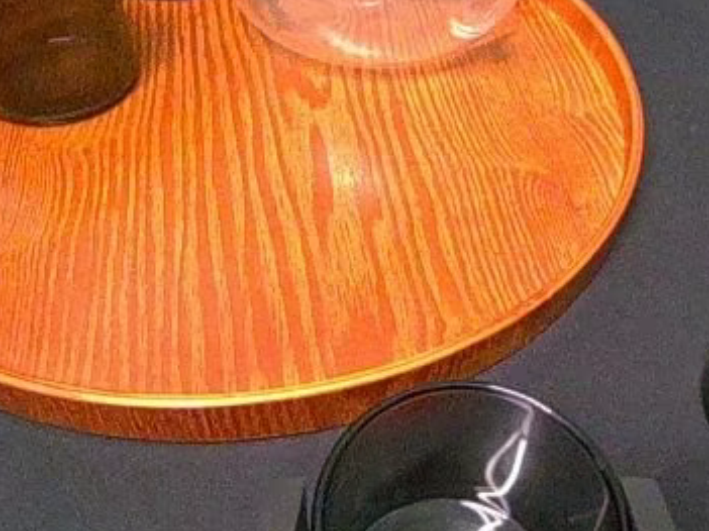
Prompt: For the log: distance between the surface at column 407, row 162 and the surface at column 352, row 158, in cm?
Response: 2.2 cm

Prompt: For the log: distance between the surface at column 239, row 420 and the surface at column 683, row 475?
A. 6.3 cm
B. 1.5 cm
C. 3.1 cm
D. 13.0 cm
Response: D

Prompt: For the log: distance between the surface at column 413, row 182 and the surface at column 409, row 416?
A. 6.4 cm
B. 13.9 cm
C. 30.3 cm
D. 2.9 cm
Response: B

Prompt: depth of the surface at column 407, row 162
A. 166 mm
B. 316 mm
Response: B

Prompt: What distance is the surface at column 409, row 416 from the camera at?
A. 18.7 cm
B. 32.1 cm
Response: A

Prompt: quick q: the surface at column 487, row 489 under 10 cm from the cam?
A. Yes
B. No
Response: B

